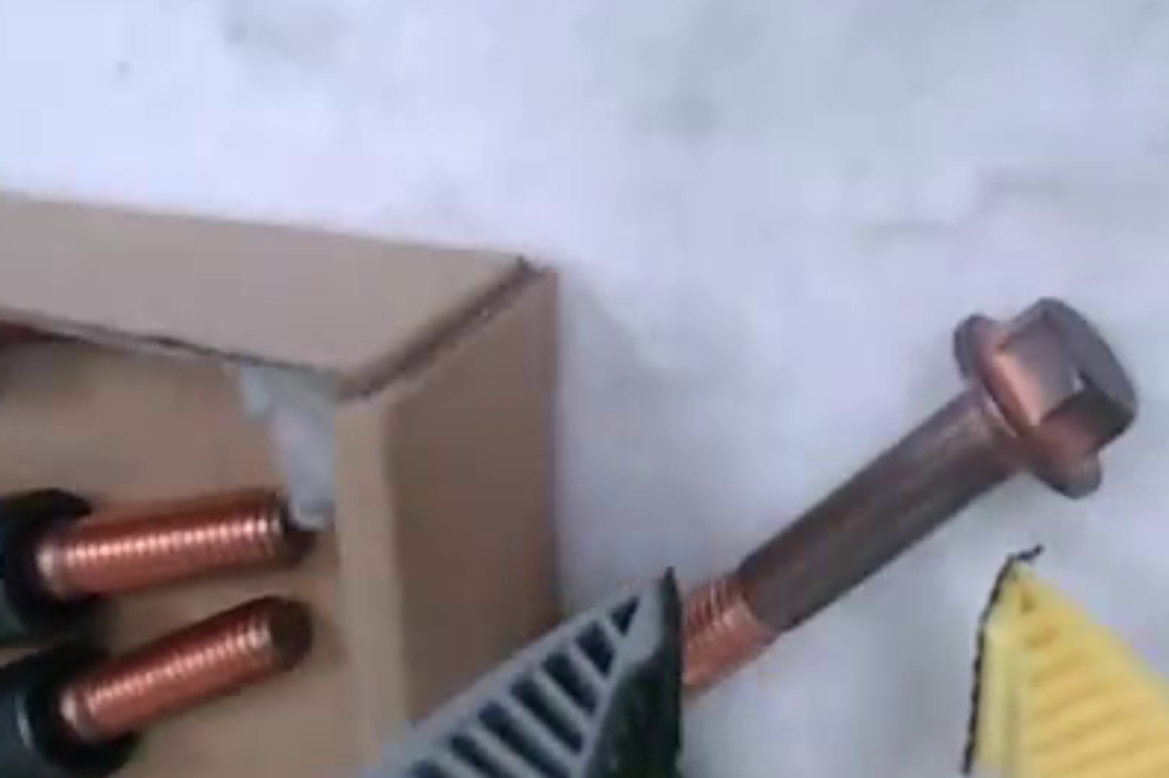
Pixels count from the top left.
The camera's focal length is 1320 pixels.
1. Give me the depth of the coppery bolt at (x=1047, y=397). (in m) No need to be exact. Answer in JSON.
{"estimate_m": 0.15}
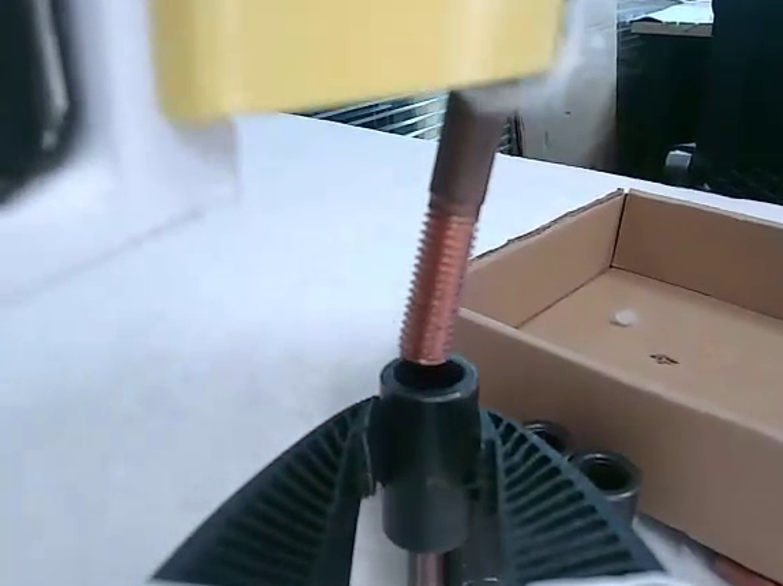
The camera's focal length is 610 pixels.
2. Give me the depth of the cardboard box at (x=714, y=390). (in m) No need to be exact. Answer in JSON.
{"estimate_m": 0.23}
